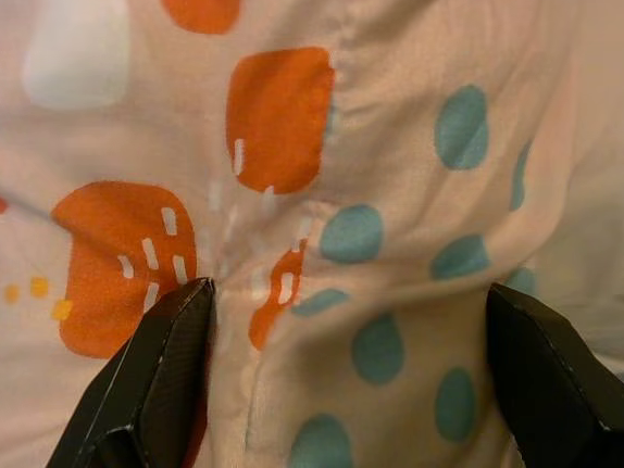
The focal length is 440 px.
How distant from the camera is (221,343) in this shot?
8.9cm

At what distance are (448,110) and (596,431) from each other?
56mm

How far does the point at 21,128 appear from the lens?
0.095 metres

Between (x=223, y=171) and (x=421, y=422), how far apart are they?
0.063 meters

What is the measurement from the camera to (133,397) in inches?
2.67

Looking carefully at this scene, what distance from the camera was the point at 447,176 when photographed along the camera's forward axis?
0.082m

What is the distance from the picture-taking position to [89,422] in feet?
0.213

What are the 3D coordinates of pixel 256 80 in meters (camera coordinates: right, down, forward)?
(-0.010, -0.028, 0.081)

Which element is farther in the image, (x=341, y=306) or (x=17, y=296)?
(x=17, y=296)

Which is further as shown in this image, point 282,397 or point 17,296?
point 17,296

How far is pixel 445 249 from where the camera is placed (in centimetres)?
8.5

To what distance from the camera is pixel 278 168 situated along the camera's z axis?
3.26 inches

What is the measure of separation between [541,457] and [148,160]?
0.315 ft

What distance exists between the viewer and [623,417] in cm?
6.6

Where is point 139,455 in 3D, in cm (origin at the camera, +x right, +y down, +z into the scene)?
(-2.6, 3.4, 6.7)

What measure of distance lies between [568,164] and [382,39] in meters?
0.052

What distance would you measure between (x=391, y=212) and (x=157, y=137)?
0.051 meters

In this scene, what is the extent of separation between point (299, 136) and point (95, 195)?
0.049 m

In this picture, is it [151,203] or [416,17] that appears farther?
[151,203]

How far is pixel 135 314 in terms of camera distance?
0.101 meters

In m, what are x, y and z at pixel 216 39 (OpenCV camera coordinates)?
(-0.018, -0.037, 0.083)
